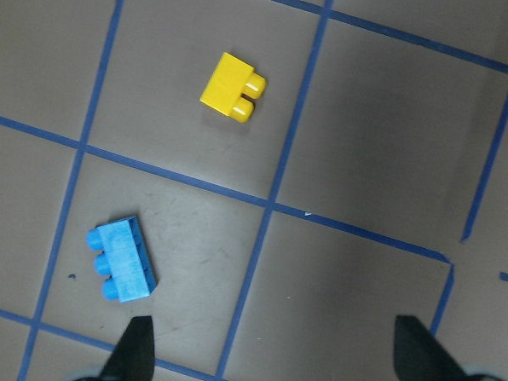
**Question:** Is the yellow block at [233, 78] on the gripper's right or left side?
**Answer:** Left

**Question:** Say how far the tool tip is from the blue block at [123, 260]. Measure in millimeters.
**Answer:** 341 millimeters

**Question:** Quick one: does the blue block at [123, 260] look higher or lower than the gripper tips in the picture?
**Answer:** Higher

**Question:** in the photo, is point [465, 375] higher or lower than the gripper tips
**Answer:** Lower

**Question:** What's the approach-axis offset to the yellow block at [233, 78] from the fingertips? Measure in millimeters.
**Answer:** 302 millimeters

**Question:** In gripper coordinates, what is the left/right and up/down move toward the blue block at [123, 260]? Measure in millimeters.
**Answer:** Left 158 millimeters; down 69 millimeters

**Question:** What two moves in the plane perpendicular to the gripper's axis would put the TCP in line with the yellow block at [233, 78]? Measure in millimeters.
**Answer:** Left 29 millimeters; up 139 millimeters

